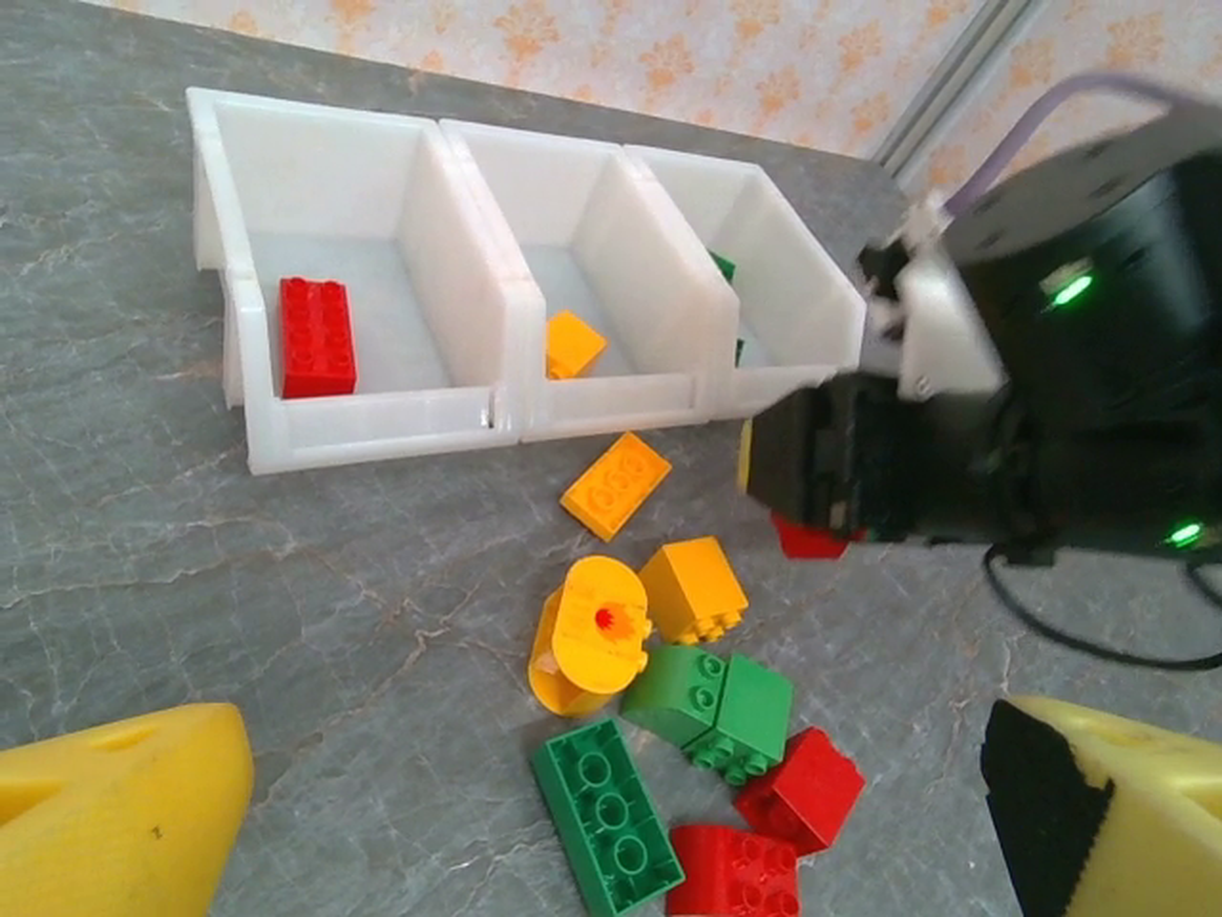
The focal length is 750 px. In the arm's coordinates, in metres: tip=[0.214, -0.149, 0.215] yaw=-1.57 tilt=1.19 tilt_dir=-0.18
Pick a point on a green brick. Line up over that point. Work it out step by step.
Green brick: at (608, 826)
Going straight down, the gripper lands: below the image
Gap right in the image ≈ 0.081 m
Gap up in the image ≈ 0.041 m
Image right, in the arm's axes = (cos(yaw), sin(yaw)) = (cos(-1.57), sin(-1.57)) = (0.001, -1.000)
Image up, in the arm's axes = (-sin(yaw), cos(yaw)) = (1.000, 0.001)
Move = gap right × image right + gap up × image up = 0.081 × (0.001, -1.000) + 0.041 × (1.000, 0.001) = (0.041, -0.081) m
Goal = tip + move = (0.214, -0.149) + (0.041, -0.081) = (0.255, -0.230) m
Length of the move = √(0.041² + (-0.081)²) = 0.091 m
Lined up to begin with (within 0.02 m)? 0.091 ≥ 0.02, so no
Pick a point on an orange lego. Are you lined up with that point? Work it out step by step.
Orange lego: at (613, 488)
Going straight down, the gripper lands: below the image
Gap right in the image ≈ 0.087 m
Gap up in the image ≈ 0.206 m
Image right, in the arm's axes = (cos(yaw), sin(yaw)) = (cos(-1.57), sin(-1.57)) = (0.001, -1.000)
Image up, in the arm's axes = (-sin(yaw), cos(yaw)) = (1.000, 0.001)
Move = gap right × image right + gap up × image up = 0.087 × (0.001, -1.000) + 0.206 × (1.000, 0.001) = (0.206, -0.087) m
Goal = tip + move = (0.214, -0.149) + (0.206, -0.087) = (0.420, -0.236) m
Length of the move = √(0.206² + (-0.087)²) = 0.224 m
Lined up (within 0.02 m)? 0.224 ≥ 0.02, so no
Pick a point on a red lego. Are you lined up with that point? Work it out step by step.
Red lego: at (316, 329)
Going straight down, the gripper lands: below the image
Gap right in the image ≈ -0.074 m
Gap up in the image ≈ 0.246 m
Image right, in the arm's axes = (cos(yaw), sin(yaw)) = (cos(-1.57), sin(-1.57)) = (0.001, -1.000)
Image up, in the arm's axes = (-sin(yaw), cos(yaw)) = (1.000, 0.001)
Move = gap right × image right + gap up × image up = -0.074 × (0.001, -1.000) + 0.246 × (1.000, 0.001) = (0.246, 0.074) m
Goal = tip + move = (0.214, -0.149) + (0.246, 0.074) = (0.460, -0.075) m
Length of the move = √(0.246² + 0.074²) = 0.257 m
Lined up (within 0.02 m)? 0.257 ≥ 0.02, so no
